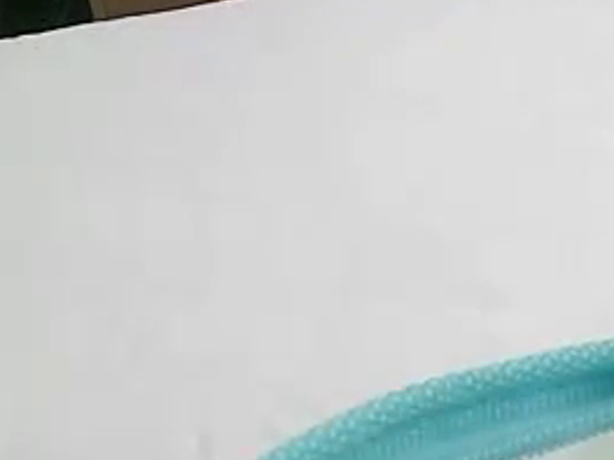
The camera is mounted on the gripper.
**Question:** Distance of the spot at pixel (426, 344) from the lens?
1: 127 centimeters
2: 19 centimeters
3: 68 centimeters
4: 36 centimeters
**Answer:** 4

**Question:** For this image, determine the depth of the spot at pixel (157, 183).
1: 83 centimeters
2: 41 centimeters
**Answer:** 2

**Question:** What's the z-distance of the spot at pixel (220, 113) from the camera?
1: 10 centimeters
2: 43 centimeters
3: 21 centimeters
**Answer:** 2

**Question:** Find the distance between the spot at pixel (419, 237) and the camera.
1: 39 centimeters
2: 24 centimeters
**Answer:** 1

**Question:** What's the camera depth reading for the spot at pixel (538, 38)?
1: 93 centimeters
2: 45 centimeters
**Answer:** 2

